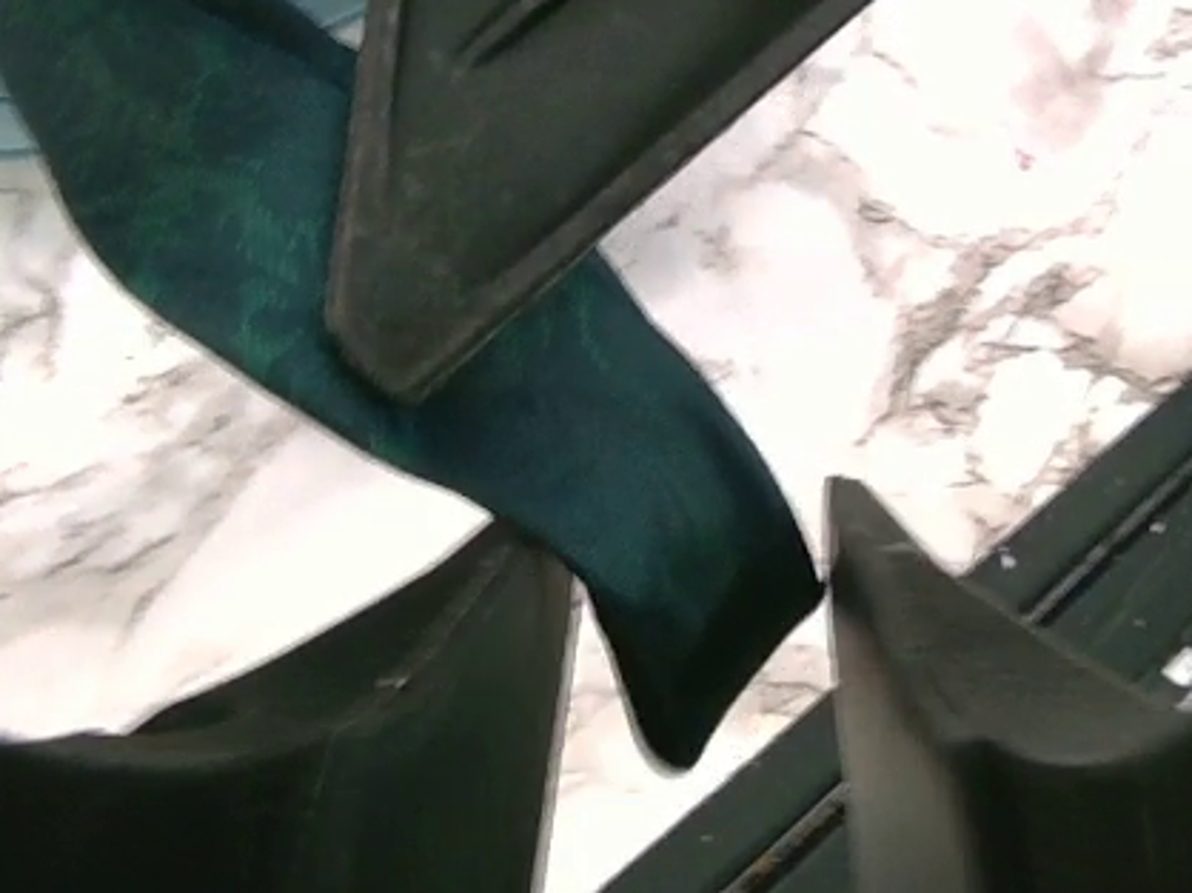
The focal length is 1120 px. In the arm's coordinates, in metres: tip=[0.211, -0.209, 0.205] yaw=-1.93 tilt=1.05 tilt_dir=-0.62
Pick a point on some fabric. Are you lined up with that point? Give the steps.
Fabric: pixel (175, 164)
Where the gripper would land if it went straight down: (695, 502)
Gap right in the picture ≈ -0.064 m
Gap up in the picture ≈ 0.037 m
Picture right, in the arm's axes = (cos(yaw), sin(yaw)) = (cos(-1.93), sin(-1.93)) = (-0.352, -0.936)
Picture up, in the arm's axes = (-sin(yaw), cos(yaw)) = (0.936, -0.352)
Move = gap right × picture right + gap up × picture up = -0.064 × (-0.352, -0.936) + 0.037 × (0.936, -0.352) = (0.057, 0.047) m
Goal = tip + move = (0.211, -0.209) + (0.057, 0.047) = (0.268, -0.162) m
Length of the move = √(0.057² + 0.047²) = 0.074 m
Lined up (within 0.02 m)? 0.074 ≥ 0.02, so no
